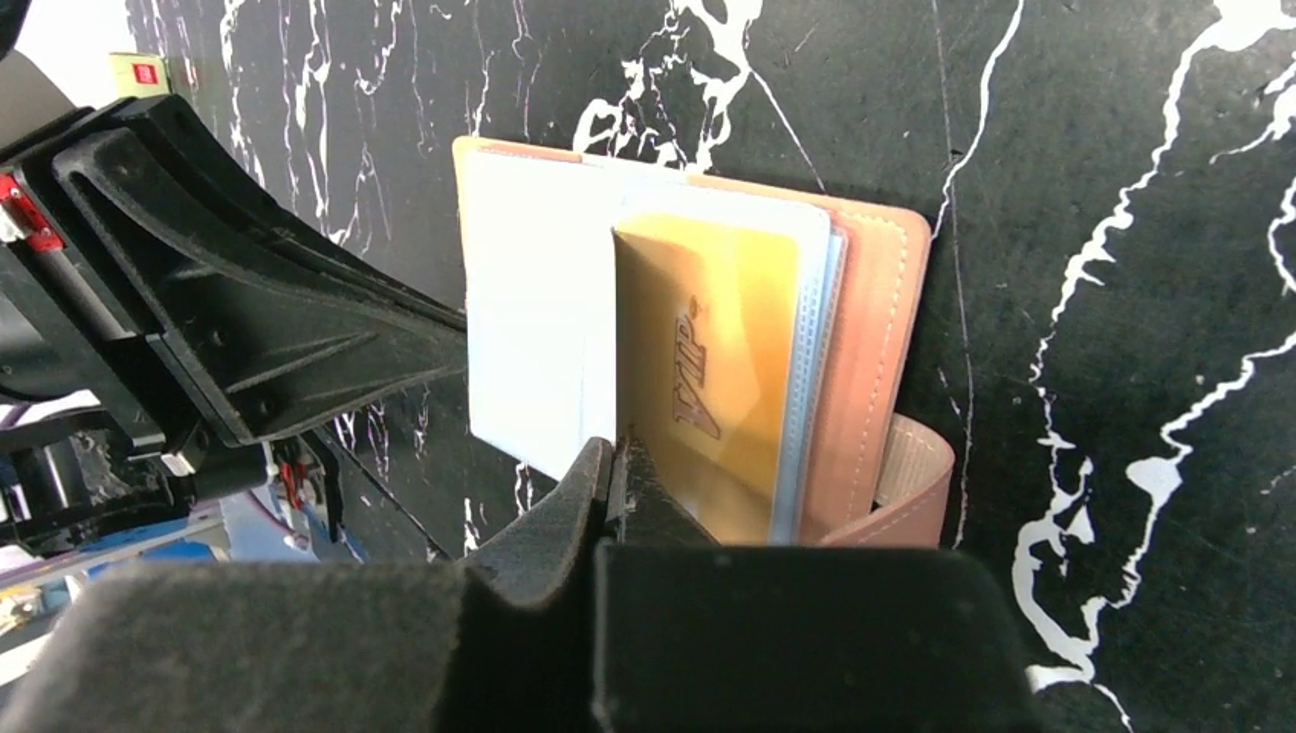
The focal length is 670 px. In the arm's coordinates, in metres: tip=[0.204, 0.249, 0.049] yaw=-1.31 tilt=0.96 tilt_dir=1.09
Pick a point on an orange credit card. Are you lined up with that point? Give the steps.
Orange credit card: at (719, 367)
Going straight down, the gripper lands at: (675, 429)
Offset right in the image ≈ 0.012 m
Offset up in the image ≈ 0.018 m
Image right, in the arm's axes = (cos(yaw), sin(yaw)) = (cos(-1.31), sin(-1.31)) = (0.258, -0.966)
Image up, in the arm's axes = (-sin(yaw), cos(yaw)) = (0.966, 0.258)
Move = offset right × image right + offset up × image up = 0.012 × (0.258, -0.966) + 0.018 × (0.966, 0.258) = (0.020, -0.007) m
New position = tip + move = (0.204, 0.249) + (0.020, -0.007) = (0.224, 0.242) m
Length of the move = √(0.020² + (-0.007)²) = 0.021 m
Lined up (within 0.02 m)? 0.021 ≥ 0.02, so no
